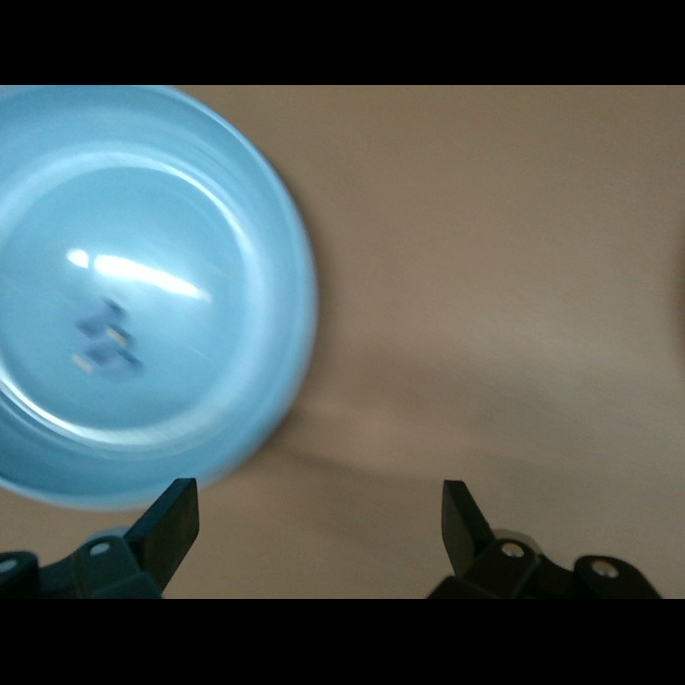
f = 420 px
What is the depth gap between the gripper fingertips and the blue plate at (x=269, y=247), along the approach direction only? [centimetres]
4.8 centimetres

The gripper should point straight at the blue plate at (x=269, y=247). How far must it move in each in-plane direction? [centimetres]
2.7 centimetres left, then 10.7 centimetres up

